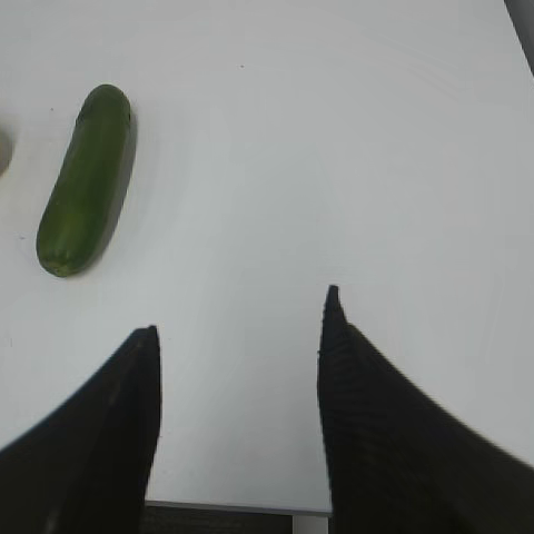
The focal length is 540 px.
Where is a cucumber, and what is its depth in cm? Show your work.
Pixel: (78, 211)
Endpoints: (60, 172), (115, 192)
Apparent span = √((115 − 60)² + (192 − 172)²) = 59 px
Real span ≈ 4.0 cm
Distance from the camera = focal length × real span / apparent span = 540 × 4.0 / 59 = 36.6 cm
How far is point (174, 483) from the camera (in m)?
0.31
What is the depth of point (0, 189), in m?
0.42
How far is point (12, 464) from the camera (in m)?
0.07
